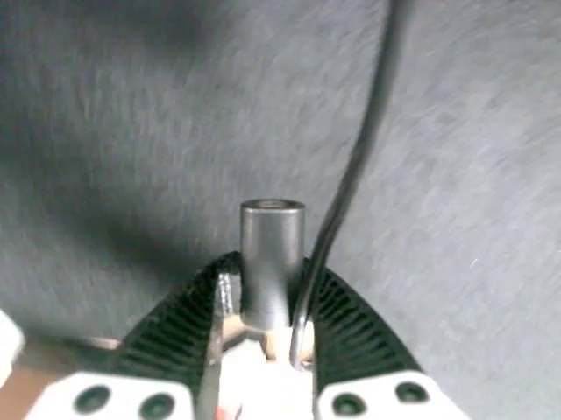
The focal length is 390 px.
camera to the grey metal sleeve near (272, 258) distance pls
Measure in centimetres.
about 10.9 centimetres

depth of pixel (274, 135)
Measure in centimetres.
about 18.4 centimetres

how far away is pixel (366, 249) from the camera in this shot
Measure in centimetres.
about 21.9 centimetres

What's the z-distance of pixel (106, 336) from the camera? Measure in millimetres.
about 266 millimetres

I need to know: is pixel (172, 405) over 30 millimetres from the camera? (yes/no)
yes

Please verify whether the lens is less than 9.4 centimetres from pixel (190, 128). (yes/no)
no

